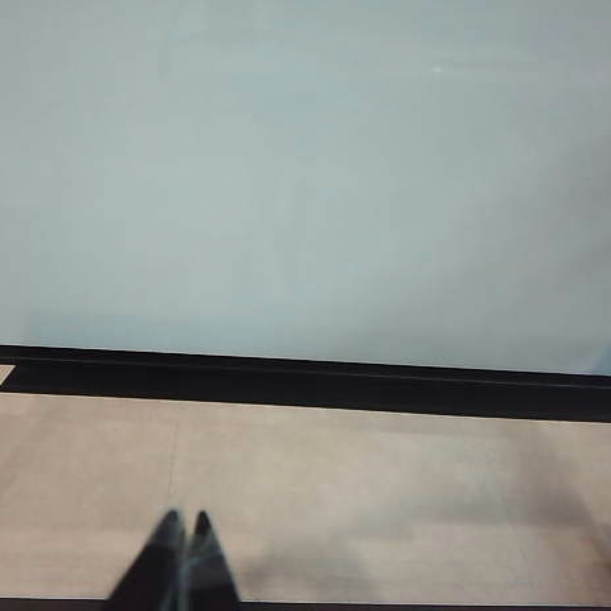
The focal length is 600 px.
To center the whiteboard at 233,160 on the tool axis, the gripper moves 3 mm to the left and 67 mm down.
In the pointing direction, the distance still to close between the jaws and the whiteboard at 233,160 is 433 mm.
